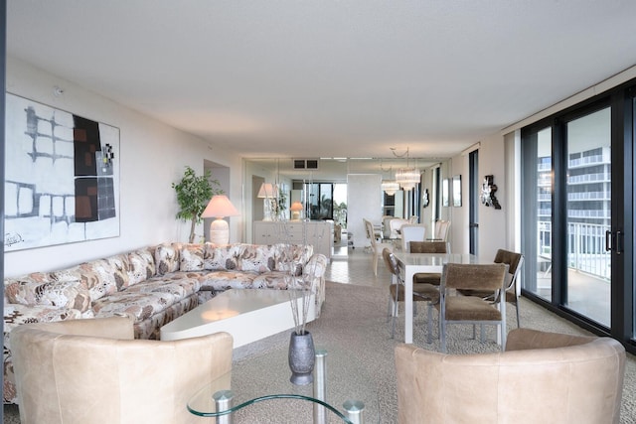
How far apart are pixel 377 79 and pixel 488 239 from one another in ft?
13.8

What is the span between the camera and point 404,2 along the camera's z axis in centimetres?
227

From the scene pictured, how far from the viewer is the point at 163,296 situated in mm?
3697

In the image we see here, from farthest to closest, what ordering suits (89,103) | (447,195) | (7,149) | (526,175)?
(447,195)
(526,175)
(89,103)
(7,149)

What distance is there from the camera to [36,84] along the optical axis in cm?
344

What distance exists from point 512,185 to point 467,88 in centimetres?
247

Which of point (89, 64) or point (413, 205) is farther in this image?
point (413, 205)

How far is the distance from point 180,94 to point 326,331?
282 centimetres

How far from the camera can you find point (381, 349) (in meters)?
3.47

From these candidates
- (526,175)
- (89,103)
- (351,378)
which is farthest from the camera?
(526,175)

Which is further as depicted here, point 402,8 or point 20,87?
point 20,87

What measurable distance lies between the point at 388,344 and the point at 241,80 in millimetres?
2718

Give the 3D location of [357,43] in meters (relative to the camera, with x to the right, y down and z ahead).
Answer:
(0.27, -1.18, 2.84)

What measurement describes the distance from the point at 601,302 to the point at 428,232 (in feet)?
21.2

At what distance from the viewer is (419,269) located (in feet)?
11.2

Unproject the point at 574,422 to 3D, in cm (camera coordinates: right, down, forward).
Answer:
(83, 68, 131)

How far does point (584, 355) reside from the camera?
1313 millimetres

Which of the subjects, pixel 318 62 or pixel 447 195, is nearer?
pixel 318 62

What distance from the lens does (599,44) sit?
291 centimetres

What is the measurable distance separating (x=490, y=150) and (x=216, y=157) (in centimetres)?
491

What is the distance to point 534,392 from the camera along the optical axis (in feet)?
4.25

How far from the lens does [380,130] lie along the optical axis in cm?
617

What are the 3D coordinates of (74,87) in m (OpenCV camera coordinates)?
(-2.34, -1.19, 3.90)
